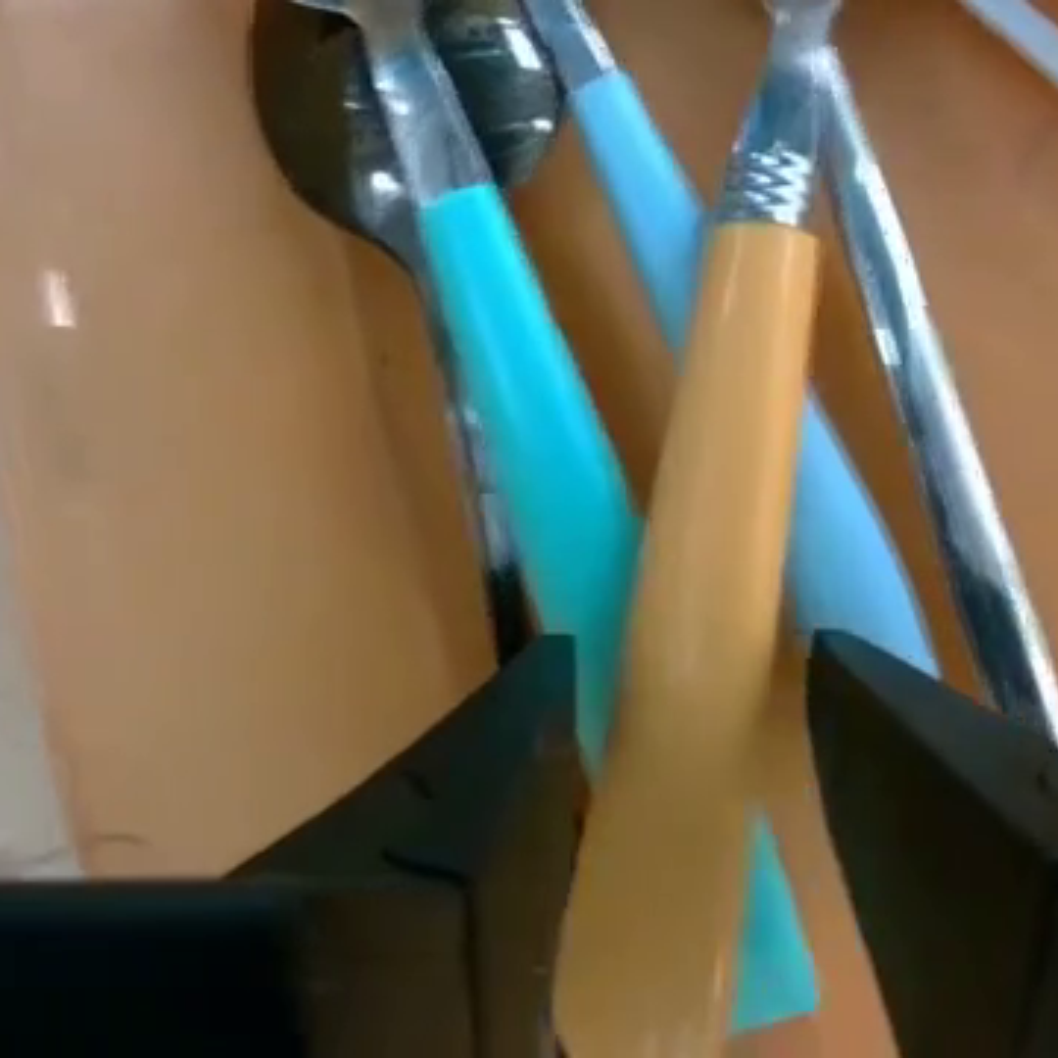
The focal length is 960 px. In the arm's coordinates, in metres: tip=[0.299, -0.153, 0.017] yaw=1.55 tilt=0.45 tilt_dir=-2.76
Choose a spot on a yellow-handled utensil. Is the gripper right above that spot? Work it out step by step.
Yellow-handled utensil: pixel (712, 442)
Spot straight below the gripper: (713, 686)
Gap right in the picture ~ 0.000 m
Gap up in the picture ~ 0.027 m
Picture right, in the arm's axes = (cos(yaw), sin(yaw)) = (cos(1.55), sin(1.55)) = (0.021, 1.000)
Picture up, in the arm's axes = (-sin(yaw), cos(yaw)) = (-1.000, 0.021)
Move = gap right * picture right + gap up * picture up = 0.000 * (0.021, 1.000) + 0.027 * (-1.000, 0.021) = (-0.027, 0.001) m
Target = tip + move = (0.299, -0.153) + (-0.027, 0.001) = (0.272, -0.152) m
Distance to move = sqrt((-0.027)**2 + 0.001**2) = 0.027 m
Lined up (within 0.02 m)? 0.027 >= 0.02, so no
